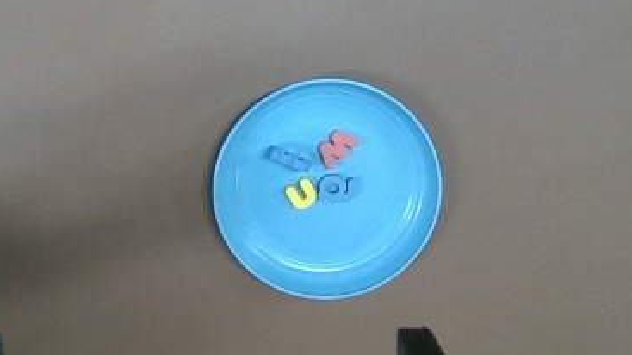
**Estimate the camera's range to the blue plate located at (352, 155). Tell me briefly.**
The blue plate located at (352, 155) sits about 59.0 centimetres away.

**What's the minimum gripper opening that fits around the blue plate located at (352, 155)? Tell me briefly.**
Around 19.7 centimetres, I'd say.

